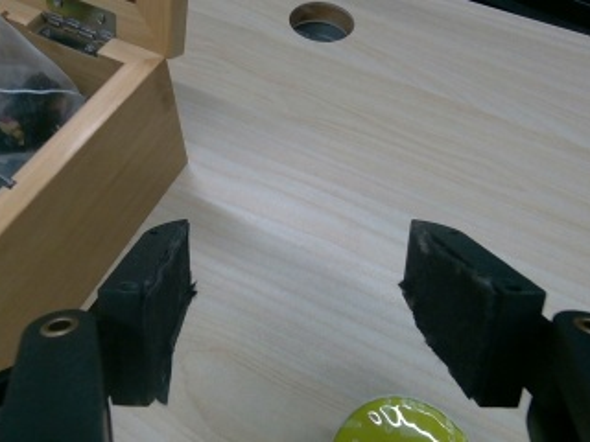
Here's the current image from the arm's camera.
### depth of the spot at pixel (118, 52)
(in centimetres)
The camera is 16.5 cm from the spot at pixel (118, 52).

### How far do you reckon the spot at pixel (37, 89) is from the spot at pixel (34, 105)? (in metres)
It's about 0.007 m.

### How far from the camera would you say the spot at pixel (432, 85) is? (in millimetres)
It's about 283 mm away.

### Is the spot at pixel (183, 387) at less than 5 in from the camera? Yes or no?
No.

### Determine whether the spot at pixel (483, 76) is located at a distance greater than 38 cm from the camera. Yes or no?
No.

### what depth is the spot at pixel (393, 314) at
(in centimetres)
Approximately 19.8 cm.

